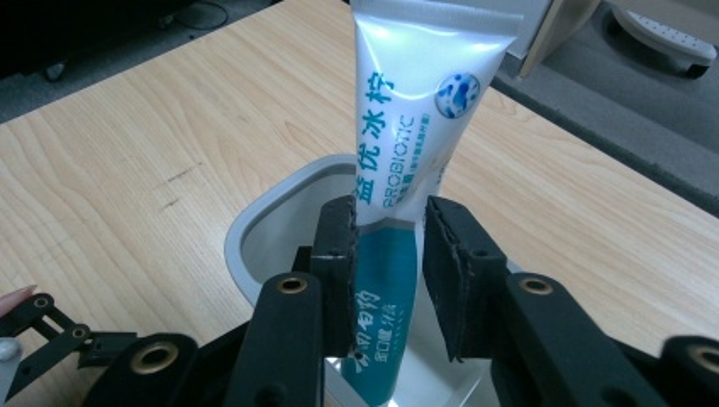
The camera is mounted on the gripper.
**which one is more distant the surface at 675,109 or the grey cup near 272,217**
The surface at 675,109.

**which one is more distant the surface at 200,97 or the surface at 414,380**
The surface at 200,97.

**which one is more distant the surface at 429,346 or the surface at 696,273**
The surface at 696,273.

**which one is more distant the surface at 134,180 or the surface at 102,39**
The surface at 102,39.

